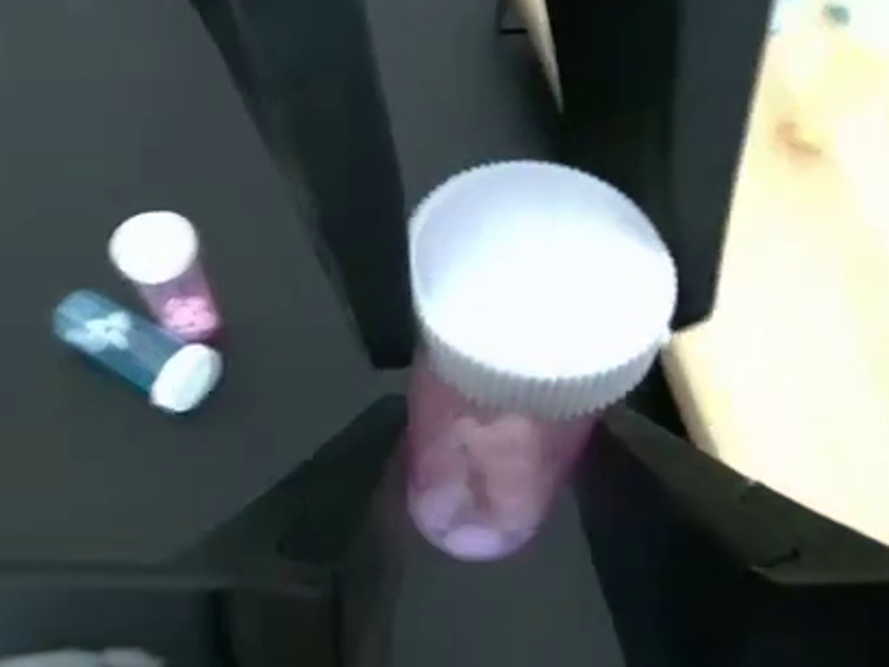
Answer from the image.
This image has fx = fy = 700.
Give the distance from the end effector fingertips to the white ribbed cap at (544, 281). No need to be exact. Roughly 5cm.
